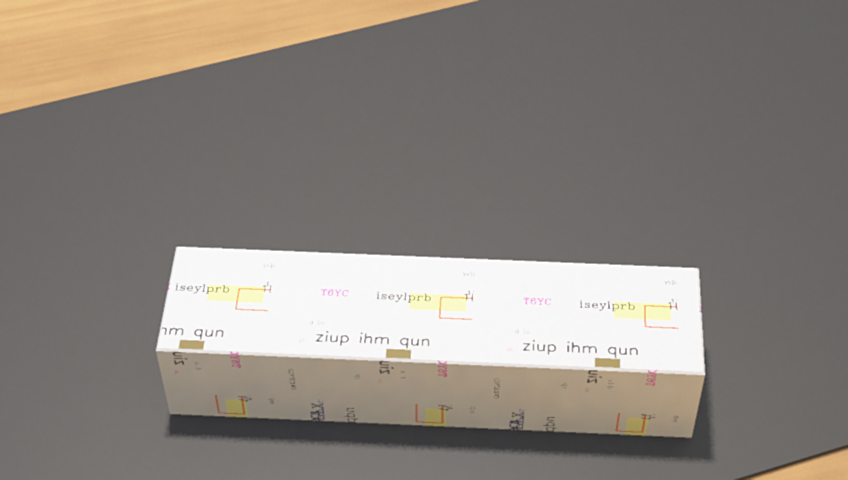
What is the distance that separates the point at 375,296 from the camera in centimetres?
58.5

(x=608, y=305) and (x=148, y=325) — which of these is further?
(x=148, y=325)

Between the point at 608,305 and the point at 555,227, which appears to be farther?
the point at 555,227

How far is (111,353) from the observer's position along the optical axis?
0.620 meters

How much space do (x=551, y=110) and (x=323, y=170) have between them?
9.9 cm

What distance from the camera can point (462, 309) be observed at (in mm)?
581

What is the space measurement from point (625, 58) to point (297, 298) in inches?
8.27

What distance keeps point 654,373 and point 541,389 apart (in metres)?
0.040

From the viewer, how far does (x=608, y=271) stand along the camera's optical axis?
0.592 m

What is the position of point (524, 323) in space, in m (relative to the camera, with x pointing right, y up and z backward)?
(0.035, -0.029, -0.577)

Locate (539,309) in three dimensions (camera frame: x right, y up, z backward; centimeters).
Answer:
(4.0, -2.4, -58.1)

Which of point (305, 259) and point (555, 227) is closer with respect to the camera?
point (305, 259)

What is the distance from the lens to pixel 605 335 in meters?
0.574

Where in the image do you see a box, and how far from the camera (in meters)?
(433, 341), 0.573 meters

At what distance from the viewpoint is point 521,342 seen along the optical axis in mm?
572

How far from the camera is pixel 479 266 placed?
23.36 inches

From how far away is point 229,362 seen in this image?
57.5 centimetres

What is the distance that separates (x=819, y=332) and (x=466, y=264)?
138 millimetres
